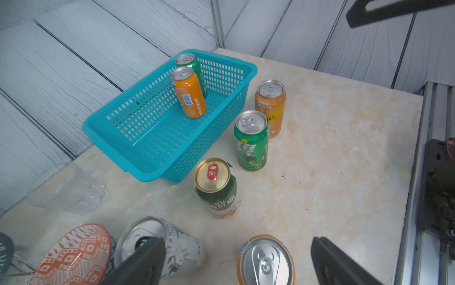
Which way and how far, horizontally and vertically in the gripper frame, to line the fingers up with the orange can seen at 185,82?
The sideways and vertical offset from the gripper's axis to the orange can seen at 185,82 is 10.9 cm to the left and 5.4 cm up.
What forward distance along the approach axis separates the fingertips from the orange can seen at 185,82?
33.1 cm ahead.
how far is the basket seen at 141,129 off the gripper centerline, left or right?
About 24.9 cm to the left.
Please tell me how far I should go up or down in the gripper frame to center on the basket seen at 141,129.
The up/down offset of the basket seen at 141,129 from the tool axis, in gripper coordinates, is 5.8 cm down.
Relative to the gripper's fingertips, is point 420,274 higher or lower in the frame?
Point 420,274 is lower in the frame.
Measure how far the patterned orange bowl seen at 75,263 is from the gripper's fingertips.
About 34.2 cm from the patterned orange bowl seen at 75,263.
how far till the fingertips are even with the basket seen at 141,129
Something like 34.7 cm.
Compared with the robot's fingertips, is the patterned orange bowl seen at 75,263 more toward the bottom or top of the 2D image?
The patterned orange bowl seen at 75,263 is nearer the bottom of the 2D image than the robot's fingertips.
